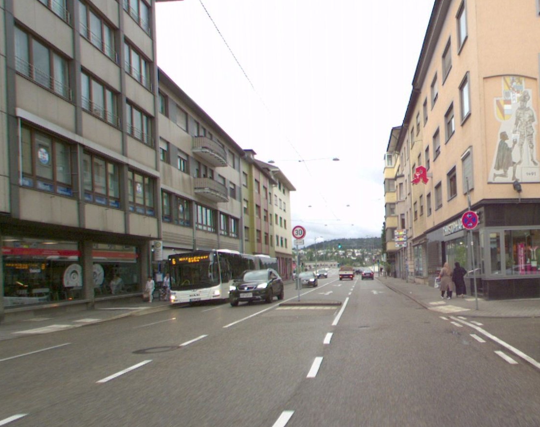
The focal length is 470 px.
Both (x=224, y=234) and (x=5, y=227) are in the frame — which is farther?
(x=224, y=234)

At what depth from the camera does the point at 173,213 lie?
34.4 meters

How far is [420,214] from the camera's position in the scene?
3586 centimetres

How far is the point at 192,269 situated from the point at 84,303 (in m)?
5.28

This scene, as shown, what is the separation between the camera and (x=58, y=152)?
72.7 feet

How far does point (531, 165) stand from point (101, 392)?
628 inches

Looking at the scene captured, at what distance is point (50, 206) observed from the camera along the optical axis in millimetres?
20143

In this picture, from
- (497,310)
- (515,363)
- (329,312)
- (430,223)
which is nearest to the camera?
(515,363)

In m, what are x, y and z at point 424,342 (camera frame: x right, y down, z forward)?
(2.91, 2.41, 8.43)

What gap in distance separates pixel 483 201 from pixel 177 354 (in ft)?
40.3

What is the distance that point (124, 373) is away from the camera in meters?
7.69

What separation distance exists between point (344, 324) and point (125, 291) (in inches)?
800

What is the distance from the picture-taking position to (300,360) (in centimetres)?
781

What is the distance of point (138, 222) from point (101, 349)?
16405 millimetres

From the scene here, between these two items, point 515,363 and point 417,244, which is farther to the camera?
point 417,244

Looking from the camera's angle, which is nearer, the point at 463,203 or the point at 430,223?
the point at 463,203

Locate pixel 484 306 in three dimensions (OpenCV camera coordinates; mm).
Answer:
(7092, 2998, 14319)

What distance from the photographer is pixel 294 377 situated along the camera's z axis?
6687mm

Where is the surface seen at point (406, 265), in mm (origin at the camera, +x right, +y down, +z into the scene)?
(15071, 5570, 50112)

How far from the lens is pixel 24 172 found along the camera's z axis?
19233 millimetres

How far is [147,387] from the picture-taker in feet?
21.7

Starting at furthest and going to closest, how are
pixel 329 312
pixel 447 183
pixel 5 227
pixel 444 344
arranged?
pixel 447 183 > pixel 5 227 > pixel 329 312 > pixel 444 344

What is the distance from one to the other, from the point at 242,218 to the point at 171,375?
4481 centimetres
